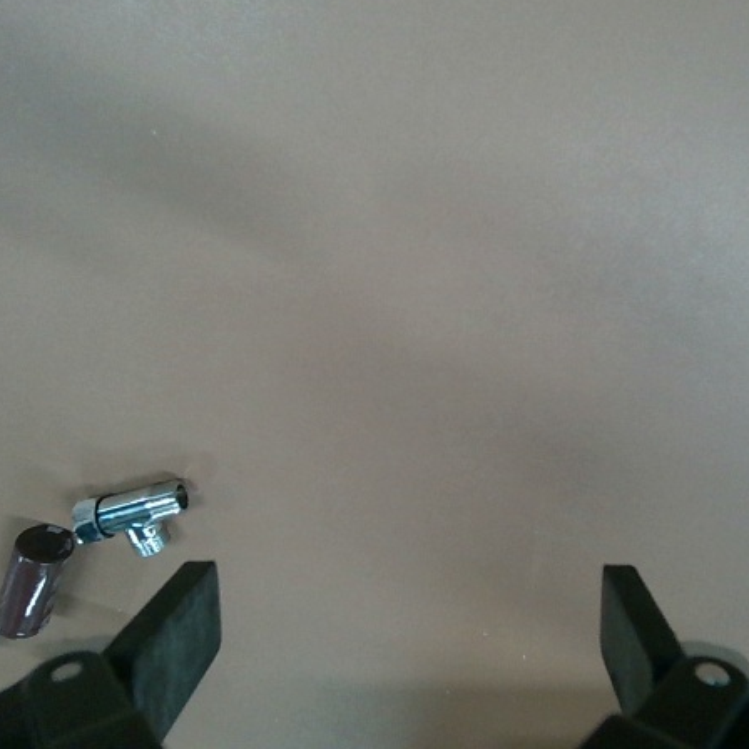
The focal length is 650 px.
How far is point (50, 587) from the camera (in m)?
0.362
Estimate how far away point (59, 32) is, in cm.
28.0
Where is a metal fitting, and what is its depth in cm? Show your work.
Pixel: (141, 510)
Edge pixels: (78, 539), (185, 507)
Span in pixels = √((185 − 78)² + (539 − 507)²) = 112 px
Physical span ≈ 6.0 cm
Depth = focal length × physical span ÷ span in pixels = 650 × 6.0 ÷ 112 = 34.8 cm
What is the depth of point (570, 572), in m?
0.417
